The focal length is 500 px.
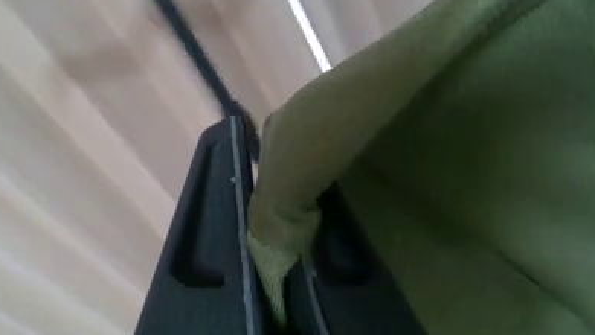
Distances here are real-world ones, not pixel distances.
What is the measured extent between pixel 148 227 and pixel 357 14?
560 millimetres

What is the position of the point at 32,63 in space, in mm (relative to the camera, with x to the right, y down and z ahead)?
(-398, -158, 688)

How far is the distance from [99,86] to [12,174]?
0.250 metres

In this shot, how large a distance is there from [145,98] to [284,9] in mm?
258

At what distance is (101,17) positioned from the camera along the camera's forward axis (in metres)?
0.669

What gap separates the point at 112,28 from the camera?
68.3 cm

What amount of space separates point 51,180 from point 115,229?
0.171 metres

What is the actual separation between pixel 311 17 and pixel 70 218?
0.584 meters

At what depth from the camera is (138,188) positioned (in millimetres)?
890

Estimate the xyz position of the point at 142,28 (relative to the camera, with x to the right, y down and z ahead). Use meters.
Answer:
(-0.228, -0.206, 0.698)

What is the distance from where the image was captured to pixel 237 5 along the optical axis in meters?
0.712

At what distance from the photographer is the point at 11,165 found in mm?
799

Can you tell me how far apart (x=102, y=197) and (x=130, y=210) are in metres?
0.061

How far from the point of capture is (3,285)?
986 mm

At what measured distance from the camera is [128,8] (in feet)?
2.209

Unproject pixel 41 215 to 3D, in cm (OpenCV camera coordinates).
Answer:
(-48.9, 9.2, 88.5)

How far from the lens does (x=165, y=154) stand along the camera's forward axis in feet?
2.805

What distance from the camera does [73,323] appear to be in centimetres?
112.2
